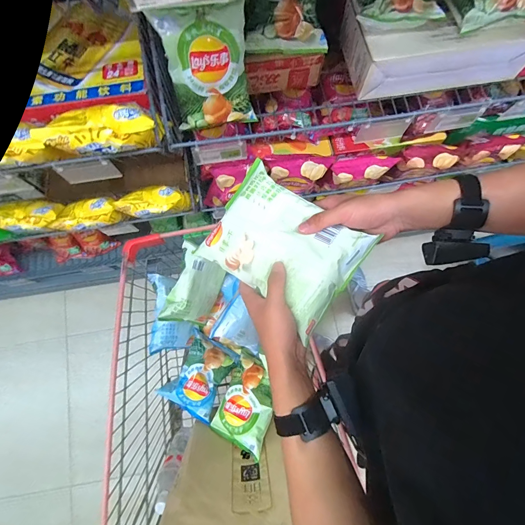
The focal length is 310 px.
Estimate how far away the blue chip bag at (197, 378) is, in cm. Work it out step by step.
Endpoints: (224, 348), (182, 410)
Real span ≈ 19.4 cm
Span in the image = √((224 − 182)² + (410 − 348)²) = 75 px
Depth = focal length × real span / span in the image = 310 × 19.4 / 75 = 80.2 cm
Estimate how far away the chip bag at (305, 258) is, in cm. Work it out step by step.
Endpoints: (226, 205), (345, 288)
Real span ≈ 19.6 cm
Span in the image = √((345 − 226)² + (288 − 205)²) = 145 px
Depth = focal length × real span / span in the image = 310 × 19.6 / 145 = 41.9 cm
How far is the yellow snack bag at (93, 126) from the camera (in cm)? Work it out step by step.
Endpoints: (31, 135), (154, 125)
Real span ≈ 19.7 cm
Span in the image = √((154 − 31)² + (135 − 125)²) = 123 px
Depth = focal length × real span / span in the image = 310 × 19.7 / 123 = 49.7 cm
